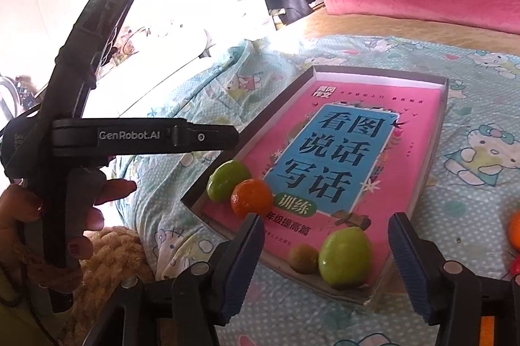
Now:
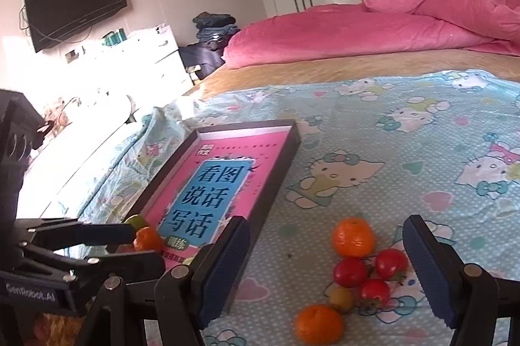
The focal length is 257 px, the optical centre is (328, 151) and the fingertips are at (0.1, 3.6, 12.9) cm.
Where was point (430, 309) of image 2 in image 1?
out of view
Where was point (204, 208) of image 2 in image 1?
[337, 164]
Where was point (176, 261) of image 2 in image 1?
[295, 230]
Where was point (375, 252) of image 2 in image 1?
out of view
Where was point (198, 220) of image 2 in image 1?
[328, 179]
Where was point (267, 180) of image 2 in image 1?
[428, 142]
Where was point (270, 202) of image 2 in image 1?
[428, 170]
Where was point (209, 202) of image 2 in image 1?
[344, 157]
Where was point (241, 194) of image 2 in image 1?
[388, 153]
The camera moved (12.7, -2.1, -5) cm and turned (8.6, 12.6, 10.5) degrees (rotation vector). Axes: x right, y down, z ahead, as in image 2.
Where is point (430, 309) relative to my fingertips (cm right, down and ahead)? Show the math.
In image 1: out of view, so can't triangulate
Depth by eye: about 17.6 cm
Right of the camera: about 8.7 cm
Down from the camera: about 13.6 cm
Offset = (right, down, depth) - fingertips = (8.7, 13.6, 17.6) - (0.1, 3.6, 12.9) = (8.6, 10.0, 4.7) cm
Between the fingers? no
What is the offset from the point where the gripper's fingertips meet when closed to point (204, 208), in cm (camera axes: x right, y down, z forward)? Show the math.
In image 1: (337, 164)
Lens distortion: too large to triangulate
Depth by eye: about 32.0 cm
Right of the camera: about -17.1 cm
Down from the camera: about 7.9 cm
Offset = (right, down, depth) - fingertips = (-17.1, 7.9, 32.0) - (0.1, 3.6, 12.9) = (-17.2, 4.3, 19.1) cm
Between the fingers? no
